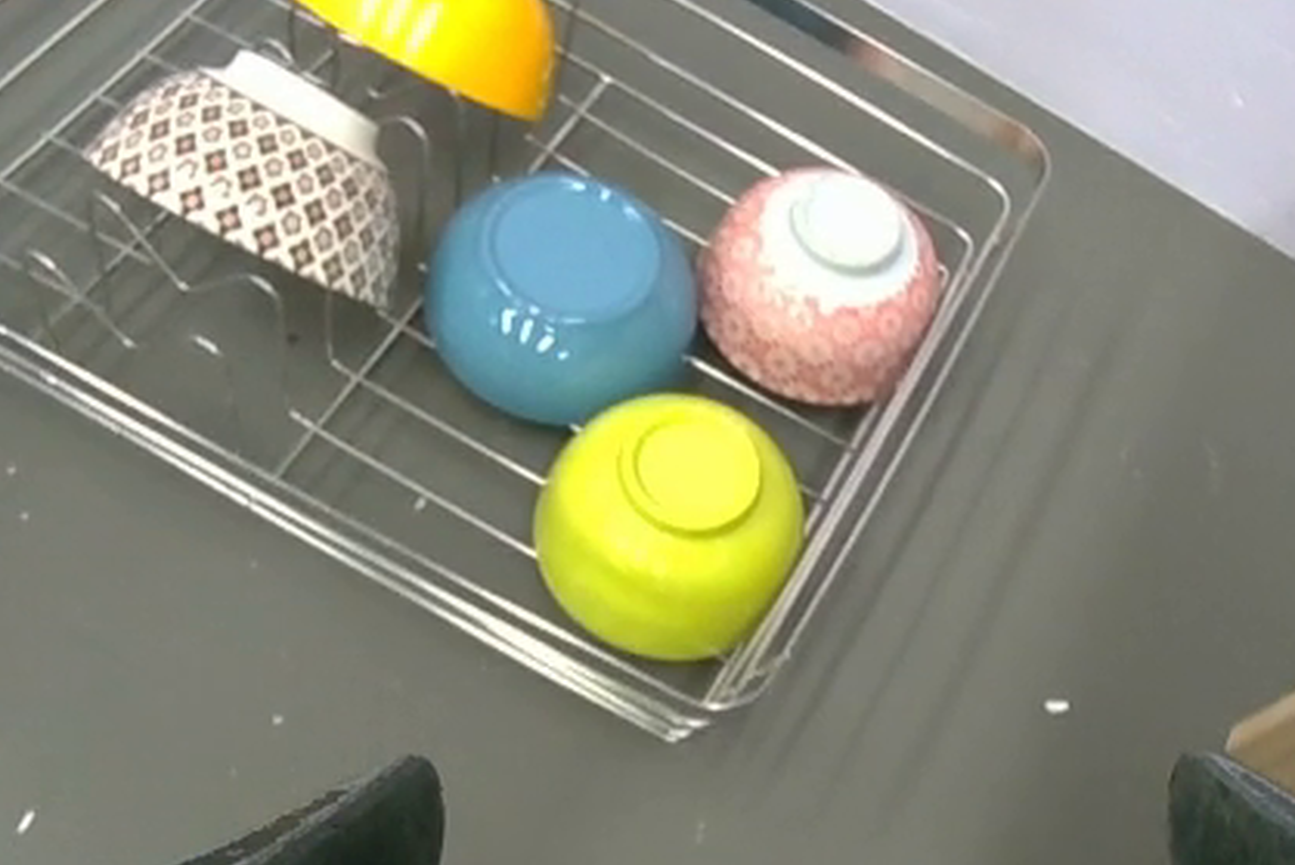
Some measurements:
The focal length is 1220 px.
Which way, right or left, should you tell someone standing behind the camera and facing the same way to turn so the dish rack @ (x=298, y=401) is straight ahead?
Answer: left
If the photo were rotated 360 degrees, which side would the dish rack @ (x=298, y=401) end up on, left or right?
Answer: left
